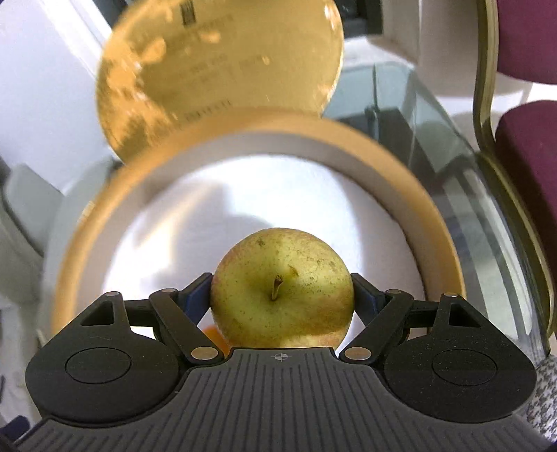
Question: Quick check: how far is pixel x=224, y=217 from pixel x=80, y=277 (mm)? A rough figure will do. Spell it out.
Answer: One hundred ninety-five millimetres.

Question: How far does the camera sit from pixel x=406, y=127 (mm)? A rough figure will do. Spell it out.
Answer: Three hundred forty-two millimetres.

Question: How far apart are pixel x=247, y=32 and pixel x=416, y=118 in real space, point to point (mm)? A rough figure will do. Spell it out.
Answer: Two hundred seventy-three millimetres.

Question: Which object, pixel x=443, y=233 or pixel x=80, y=277, has more distance to the camera?
Answer: Pixel x=80, y=277.

